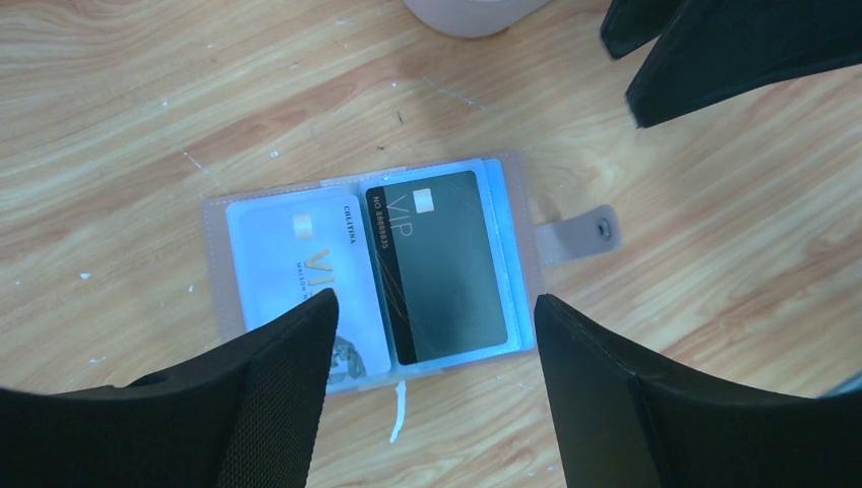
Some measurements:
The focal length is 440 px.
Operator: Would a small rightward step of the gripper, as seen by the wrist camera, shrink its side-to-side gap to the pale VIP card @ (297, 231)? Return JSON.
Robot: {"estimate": "no"}
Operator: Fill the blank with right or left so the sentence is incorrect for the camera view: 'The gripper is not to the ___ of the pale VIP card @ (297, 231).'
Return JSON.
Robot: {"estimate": "right"}
